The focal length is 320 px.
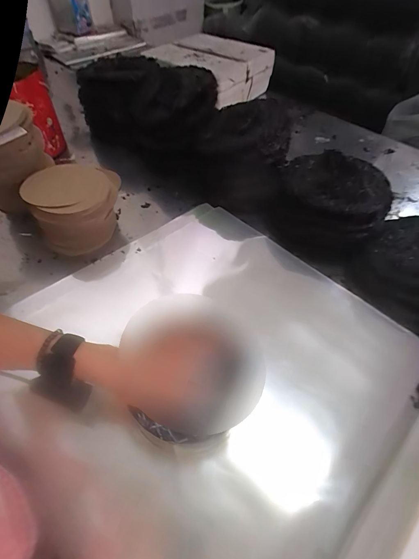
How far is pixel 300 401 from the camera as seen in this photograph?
0.493 metres

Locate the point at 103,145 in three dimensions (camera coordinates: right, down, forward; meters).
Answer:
(-0.302, -0.381, 0.901)

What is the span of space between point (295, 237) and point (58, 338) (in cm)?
45.8

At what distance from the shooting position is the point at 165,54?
3.327 feet

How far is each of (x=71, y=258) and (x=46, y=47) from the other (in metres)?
1.235

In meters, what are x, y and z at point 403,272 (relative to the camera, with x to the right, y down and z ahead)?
(0.320, -0.012, 0.521)

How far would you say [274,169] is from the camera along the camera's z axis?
65.1 centimetres

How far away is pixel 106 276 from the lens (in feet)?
1.988

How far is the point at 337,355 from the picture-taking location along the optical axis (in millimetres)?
506

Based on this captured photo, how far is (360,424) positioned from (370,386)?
0.185 ft

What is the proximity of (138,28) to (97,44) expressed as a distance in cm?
23.1

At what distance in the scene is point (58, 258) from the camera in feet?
2.051

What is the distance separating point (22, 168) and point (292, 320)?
590mm

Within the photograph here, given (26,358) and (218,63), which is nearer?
(26,358)

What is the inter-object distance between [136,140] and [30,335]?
0.596 meters

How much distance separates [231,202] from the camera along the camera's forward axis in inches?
27.03

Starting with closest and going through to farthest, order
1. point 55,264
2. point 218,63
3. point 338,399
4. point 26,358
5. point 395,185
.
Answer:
1. point 26,358
2. point 338,399
3. point 55,264
4. point 395,185
5. point 218,63

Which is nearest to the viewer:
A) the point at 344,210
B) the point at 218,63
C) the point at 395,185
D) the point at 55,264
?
the point at 344,210

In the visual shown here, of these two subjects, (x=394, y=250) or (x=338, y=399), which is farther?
(x=394, y=250)

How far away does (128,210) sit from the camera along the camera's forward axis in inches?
28.34

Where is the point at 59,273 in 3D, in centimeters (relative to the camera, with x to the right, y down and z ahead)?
(-28.4, -1.2, 59.9)

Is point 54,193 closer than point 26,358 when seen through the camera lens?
No

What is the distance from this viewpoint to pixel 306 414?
0.485m
